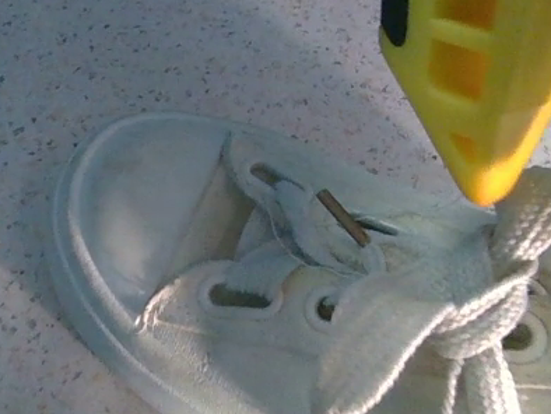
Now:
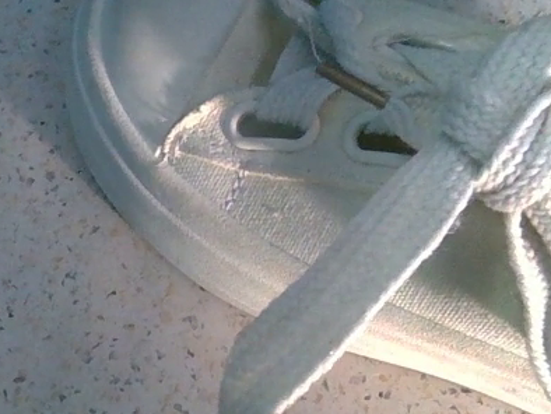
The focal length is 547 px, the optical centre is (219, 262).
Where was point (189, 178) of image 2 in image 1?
[167, 344]
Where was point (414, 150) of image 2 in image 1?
hidden
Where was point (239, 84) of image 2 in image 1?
[209, 254]
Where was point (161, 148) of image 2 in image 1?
[140, 318]
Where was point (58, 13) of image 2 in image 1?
[32, 165]
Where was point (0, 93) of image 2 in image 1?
out of view
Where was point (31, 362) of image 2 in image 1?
out of view
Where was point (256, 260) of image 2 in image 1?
out of view
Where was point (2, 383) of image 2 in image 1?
out of view
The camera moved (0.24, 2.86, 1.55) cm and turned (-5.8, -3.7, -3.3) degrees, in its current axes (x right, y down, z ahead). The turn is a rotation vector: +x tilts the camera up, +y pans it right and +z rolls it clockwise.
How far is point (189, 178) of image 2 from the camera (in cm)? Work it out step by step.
Same point in image 1: (167, 344)
Lens distortion: small
Without the rotation = (167, 344) rotated by (5.8, 3.7, 3.3) degrees = (200, 286)
Disparity in y = 286 - 178 = 108 px
Pixels from centre = 286 - 262 = 24 px
Depth = (focal length · move down - pixels from centre · move ahead) / disparity = (547 · 2.86 - 24 · 1.55) / 108 = (1564.42 - 37.2) / 108 = 1527.22 / 108 = 14.1 cm
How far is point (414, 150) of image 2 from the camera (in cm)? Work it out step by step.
Same point in image 1: hidden, so can't triangulate
Depth ≈ 12.0 cm
